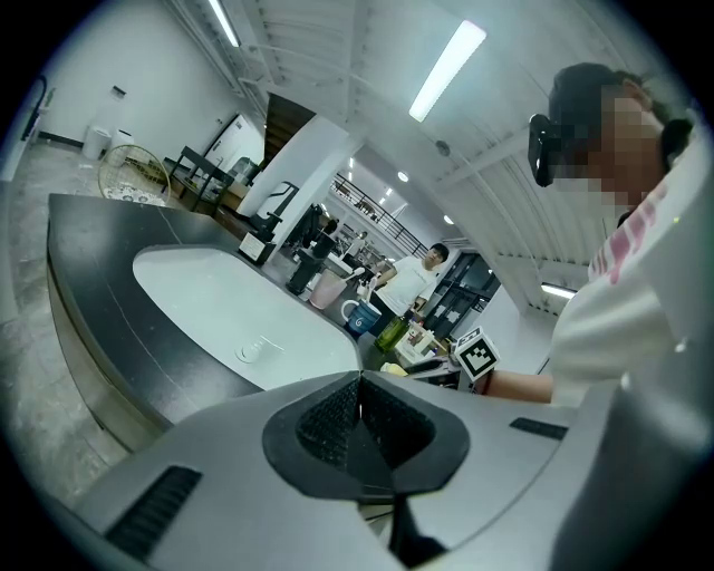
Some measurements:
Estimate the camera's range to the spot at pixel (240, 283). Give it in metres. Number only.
0.30
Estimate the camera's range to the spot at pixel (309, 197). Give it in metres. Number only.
2.18
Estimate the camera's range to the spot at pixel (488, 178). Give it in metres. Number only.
1.58
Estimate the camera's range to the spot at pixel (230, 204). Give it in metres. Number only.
2.19
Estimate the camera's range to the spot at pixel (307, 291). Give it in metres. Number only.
0.50
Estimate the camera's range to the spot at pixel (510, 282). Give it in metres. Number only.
2.85
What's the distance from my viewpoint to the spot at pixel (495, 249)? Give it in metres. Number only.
2.62
